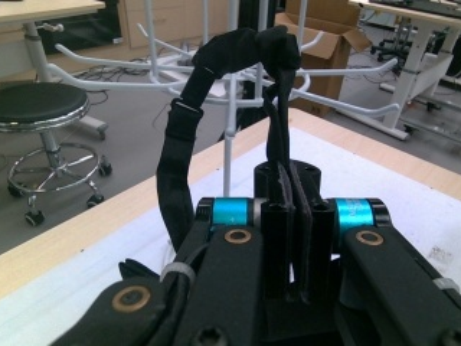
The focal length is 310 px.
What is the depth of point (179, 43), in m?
2.869
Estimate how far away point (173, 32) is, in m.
2.774
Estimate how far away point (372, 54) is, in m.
3.435
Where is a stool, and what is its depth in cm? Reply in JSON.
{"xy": [38, 107], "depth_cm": 99.5}
